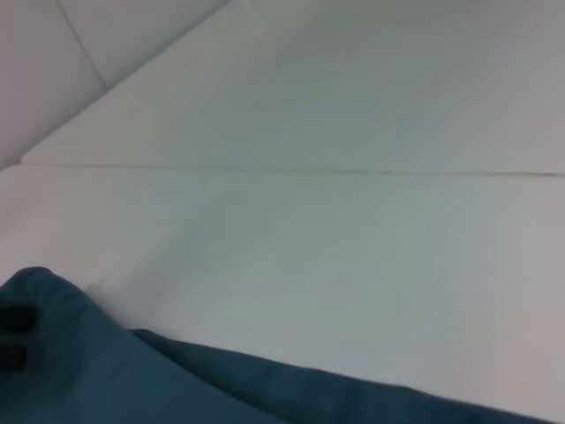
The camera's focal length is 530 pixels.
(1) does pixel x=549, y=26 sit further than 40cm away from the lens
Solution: Yes.
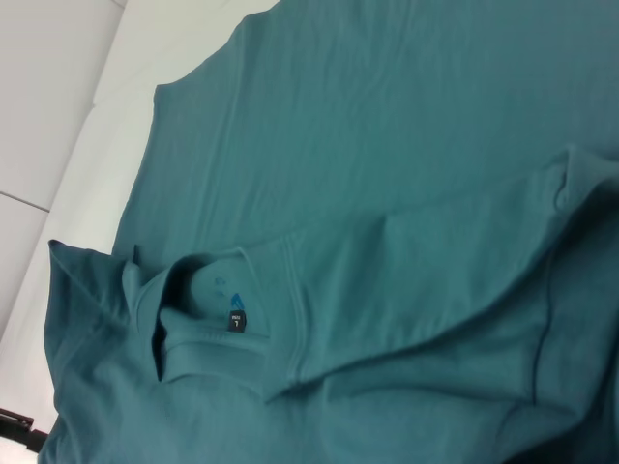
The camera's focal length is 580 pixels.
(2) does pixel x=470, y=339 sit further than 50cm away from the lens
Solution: No.
